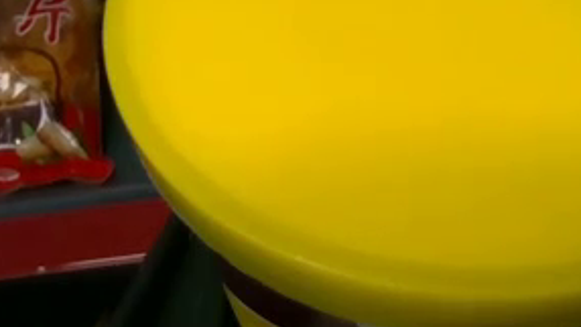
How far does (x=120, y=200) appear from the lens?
0.407 meters

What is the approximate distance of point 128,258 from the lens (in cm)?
40.3

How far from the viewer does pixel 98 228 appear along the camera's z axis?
0.407m

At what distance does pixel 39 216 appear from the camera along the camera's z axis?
417 mm

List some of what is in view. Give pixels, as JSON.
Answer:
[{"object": "yellow-lidded can", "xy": [449, 47]}]

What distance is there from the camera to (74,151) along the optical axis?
0.426 metres

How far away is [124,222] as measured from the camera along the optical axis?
1.322 feet

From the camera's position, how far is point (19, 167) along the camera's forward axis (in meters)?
0.432
